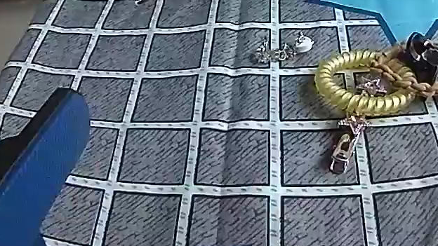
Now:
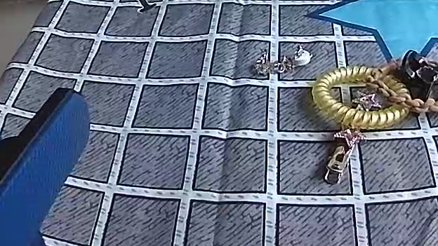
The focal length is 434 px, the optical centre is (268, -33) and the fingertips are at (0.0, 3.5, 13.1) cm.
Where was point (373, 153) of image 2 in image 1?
[379, 140]
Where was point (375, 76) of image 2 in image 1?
[379, 61]
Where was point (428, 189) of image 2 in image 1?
out of view
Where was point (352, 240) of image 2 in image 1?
[360, 232]
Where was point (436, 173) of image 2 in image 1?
out of view
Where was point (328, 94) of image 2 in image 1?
[331, 80]
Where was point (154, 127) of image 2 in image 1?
[153, 121]
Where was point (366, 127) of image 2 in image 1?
[371, 113]
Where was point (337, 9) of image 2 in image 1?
out of view
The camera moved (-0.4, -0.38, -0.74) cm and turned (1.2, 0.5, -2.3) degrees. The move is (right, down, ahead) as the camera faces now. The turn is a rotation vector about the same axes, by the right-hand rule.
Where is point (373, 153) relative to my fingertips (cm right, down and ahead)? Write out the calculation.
Match in image 1: (379, 140)
Lens distortion: too large to triangulate
Depth by eye ~ 21.0 cm
Right of the camera ~ 5.6 cm
Down from the camera ~ 9.8 cm
From the fingertips = (right, down, depth) - fingertips = (5.6, 9.8, 21.0) - (0.0, 3.5, 13.1) = (5.6, 6.3, 7.9) cm
Between the fingers? no
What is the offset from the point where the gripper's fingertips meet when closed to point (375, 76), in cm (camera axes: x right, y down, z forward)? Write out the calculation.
Match in image 1: (379, 61)
Lens distortion: small
Without the rotation = (379, 61) rotated by (-1.2, -0.5, 2.3) degrees = (371, 75)
Parallax in x = 371 - 375 = -4 px, too small to triangulate
Depth by eye ~ 23.7 cm
Right of the camera ~ 6.2 cm
Down from the camera ~ 6.2 cm
From the fingertips = (right, down, depth) - fingertips = (6.2, 6.2, 23.7) - (0.0, 3.5, 13.1) = (6.2, 2.7, 10.6) cm
Between the fingers? no
